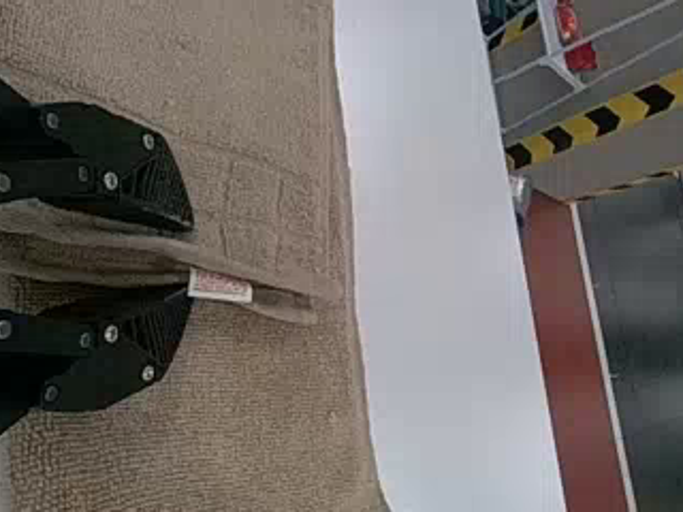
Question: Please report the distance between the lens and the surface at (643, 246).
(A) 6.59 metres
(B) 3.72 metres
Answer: B

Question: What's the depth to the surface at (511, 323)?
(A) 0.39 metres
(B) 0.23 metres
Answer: A

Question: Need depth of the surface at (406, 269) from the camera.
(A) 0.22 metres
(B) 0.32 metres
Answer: B

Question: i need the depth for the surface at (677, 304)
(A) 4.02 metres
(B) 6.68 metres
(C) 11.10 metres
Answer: A

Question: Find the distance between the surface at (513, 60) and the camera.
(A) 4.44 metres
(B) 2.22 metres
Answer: B

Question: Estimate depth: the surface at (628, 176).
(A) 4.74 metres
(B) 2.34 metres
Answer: B

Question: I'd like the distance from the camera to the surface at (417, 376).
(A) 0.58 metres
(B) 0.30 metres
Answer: B

